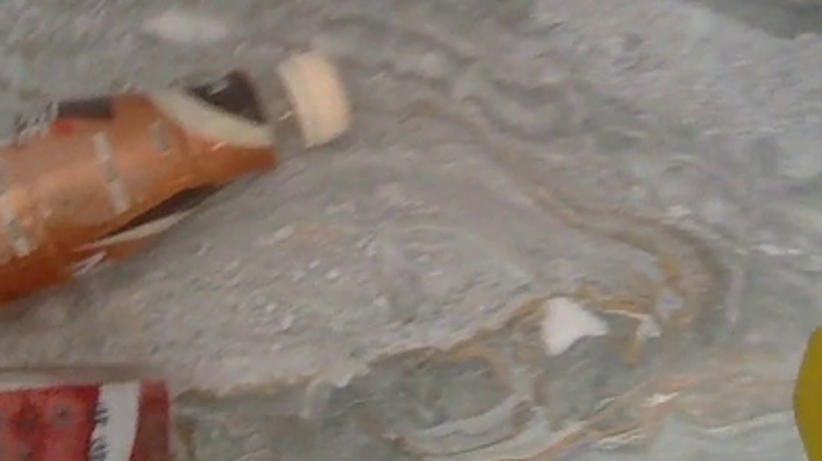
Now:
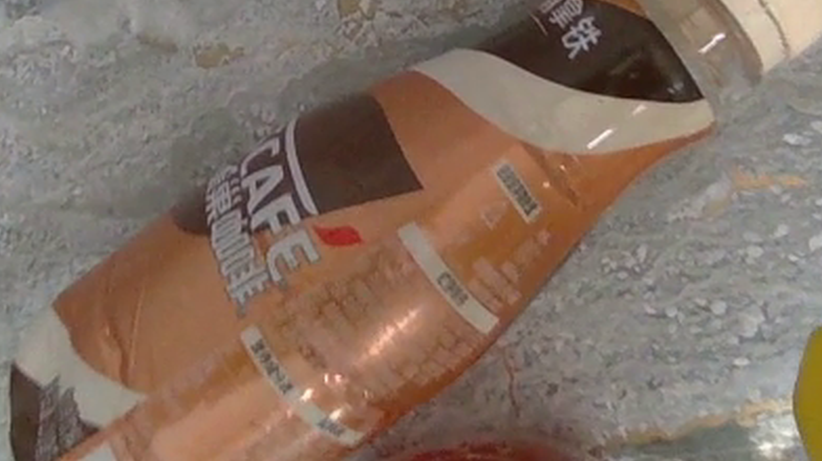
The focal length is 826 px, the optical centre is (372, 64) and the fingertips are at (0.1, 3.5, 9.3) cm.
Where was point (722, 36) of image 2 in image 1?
[290, 114]
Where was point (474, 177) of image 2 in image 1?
[143, 124]
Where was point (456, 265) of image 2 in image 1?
[116, 159]
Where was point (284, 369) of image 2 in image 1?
[4, 182]
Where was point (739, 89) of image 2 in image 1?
[296, 153]
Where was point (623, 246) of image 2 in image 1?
[225, 257]
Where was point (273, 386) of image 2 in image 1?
out of view
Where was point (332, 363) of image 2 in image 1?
[31, 188]
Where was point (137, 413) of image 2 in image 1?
out of view
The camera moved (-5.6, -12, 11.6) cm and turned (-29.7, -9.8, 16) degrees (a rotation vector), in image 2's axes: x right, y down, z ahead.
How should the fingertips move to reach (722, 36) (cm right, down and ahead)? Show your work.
In image 1: (290, 114)
Lens distortion: small
With the camera's turn undone = (290, 114) rotated by (29.7, 9.8, -16) degrees = (385, -335)
Shift in y = -335 − 36 = -371 px
Pixels from centre = -335 − 64 = -399 px
Depth = (focal length × move down − pixels from centre × move ahead) / shift = (826 × (-12) − (-399) × 11.6) / (-371) = (-9912 − (-4628.4)) / (-371) = -5283.6 / (-371) = 14.2 cm
Right of the camera = (x − centre x) × depth / focal length = (722 − 372) × 14.2 / 826 = 6.0 cm
Down from the camera = (y − centre y) × depth / focal length = (36 − 64) × 14.2 / 826 = -0.5 cm
Offset = (right, down, depth) − fingertips = (6.0, -0.5, 14.2) − (0.1, 3.5, 9.3) = (5.9, -4.0, 4.9) cm
Between the fingers? no
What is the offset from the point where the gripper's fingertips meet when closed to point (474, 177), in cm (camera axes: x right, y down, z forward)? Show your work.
In image 1: (143, 124)
Lens distortion: small
With the camera's turn undone = (143, 124) rotated by (29.7, 9.8, -16) degrees = (242, -273)
Shift in y = -273 − 177 = -450 px
Pixels from centre = -273 − 64 = -337 px
Depth = (focal length × move down − pixels from centre × move ahead) / shift = (826 × (-12) − (-337) × 11.6) / (-450) = (-9912 − (-3909.2)) / (-450) = -6002.8 / (-450) = 13.3 cm
Right of the camera = (x − centre x) × depth / focal length = (474 − 372) × 13.3 / 826 = 1.6 cm
Down from the camera = (y − centre y) × depth / focal length = (177 − 64) × 13.3 / 826 = 1.8 cm
Offset = (right, down, depth) − fingertips = (1.6, 1.8, 13.3) − (0.1, 3.5, 9.3) = (1.5, -1.7, 4.0) cm
Between the fingers? no
